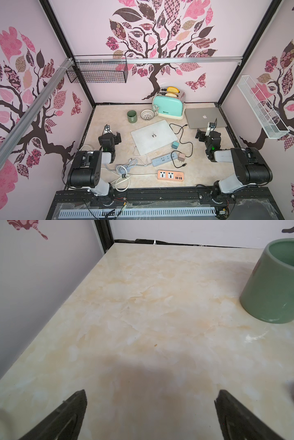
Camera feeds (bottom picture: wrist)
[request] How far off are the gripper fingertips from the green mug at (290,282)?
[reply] The fingertips are 19.5 cm from the green mug at (290,282).
